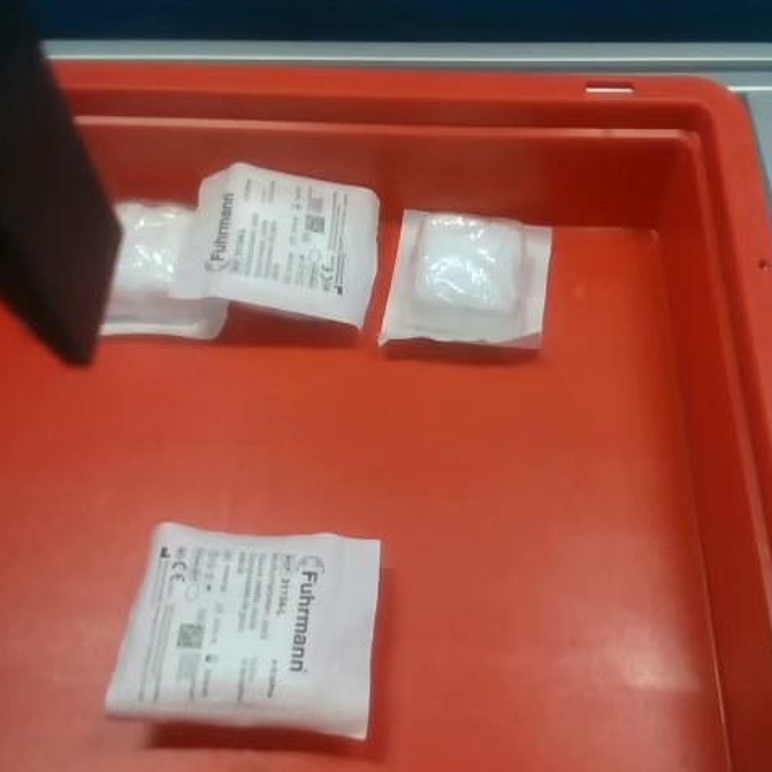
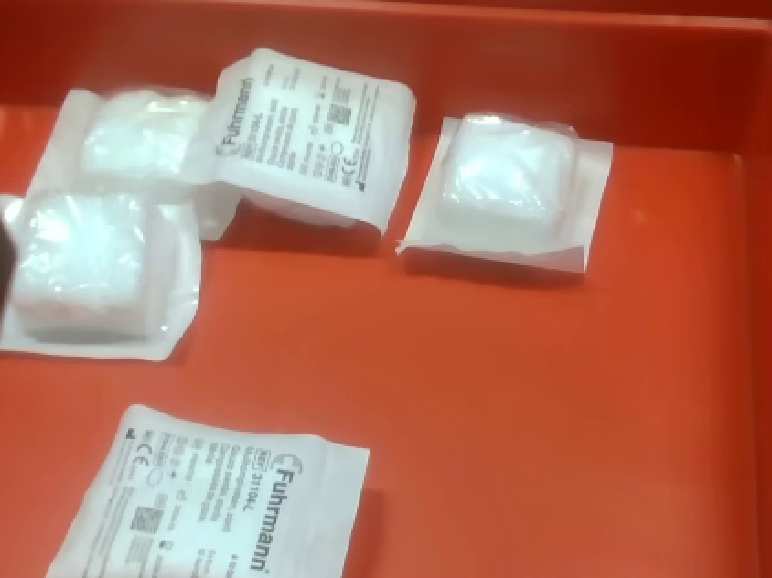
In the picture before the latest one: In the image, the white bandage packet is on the left.
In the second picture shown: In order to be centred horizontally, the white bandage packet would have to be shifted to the left.
